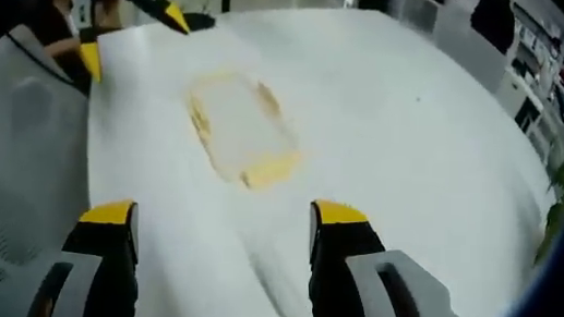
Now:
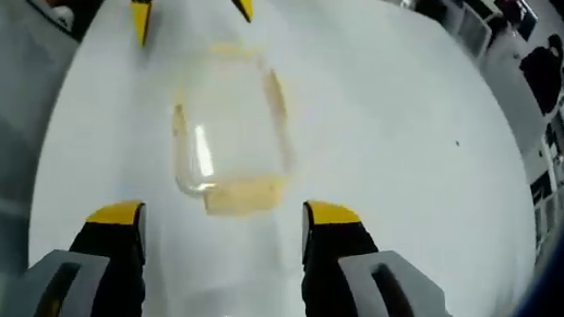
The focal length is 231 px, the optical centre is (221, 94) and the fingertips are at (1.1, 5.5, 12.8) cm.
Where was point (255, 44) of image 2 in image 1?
[234, 66]
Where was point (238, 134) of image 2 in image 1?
[249, 135]
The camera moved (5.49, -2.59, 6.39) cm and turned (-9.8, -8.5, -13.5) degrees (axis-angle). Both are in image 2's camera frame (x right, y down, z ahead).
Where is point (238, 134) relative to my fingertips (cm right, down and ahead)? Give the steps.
In image 1: (249, 135)
Lens distortion: small
With the camera's turn undone = (249, 135) rotated by (9.8, 8.5, 13.5) degrees = (278, 105)
Parallax in x = 278 − 238 = 40 px
Pixels from centre = 278 − 221 = 57 px
Depth = (focal length × move right − pixels from centre × move ahead) / parallax = (231 × 5.49 − 57 × 6.39) / 40 = (1268.19 − 364.23) / 40 = 903.96 / 40 = 22.6 cm
Right of the camera = (x − centre x) × depth / focal length = (238 − 221) × 22.6 / 231 = 1.7 cm
Down from the camera = (y − centre y) × depth / focal length = (134 − 94) × 22.6 / 231 = 3.9 cm
Offset = (right, down, depth) − fingertips = (1.7, 3.9, 22.6) − (1.1, 5.5, 12.8) = (0.6, -1.6, 9.8) cm
Would the fingertips close on that exact spot? no
